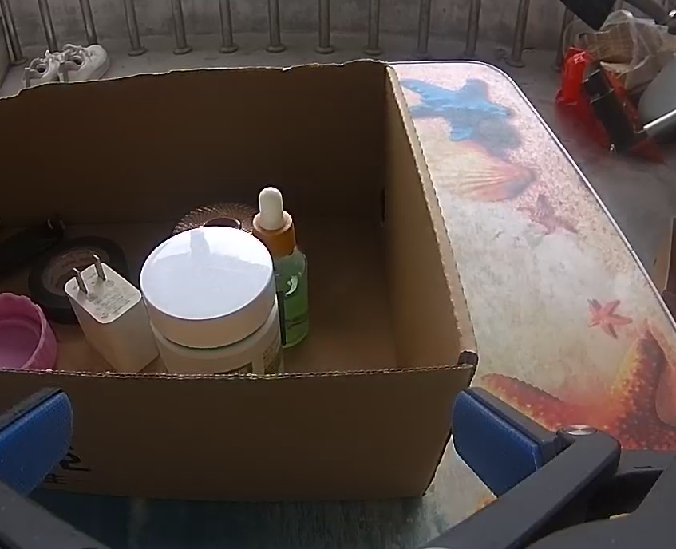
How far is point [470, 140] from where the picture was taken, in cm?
Somewhere near 47.7 centimetres.
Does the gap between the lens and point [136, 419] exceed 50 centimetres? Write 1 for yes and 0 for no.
0
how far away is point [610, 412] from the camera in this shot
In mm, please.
It's roughly 293 millimetres from the lens.
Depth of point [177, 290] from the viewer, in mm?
Somewhere near 215 millimetres.
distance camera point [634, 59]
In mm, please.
Looks like 1299 millimetres.
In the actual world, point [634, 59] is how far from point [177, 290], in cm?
I get 145.4 centimetres.
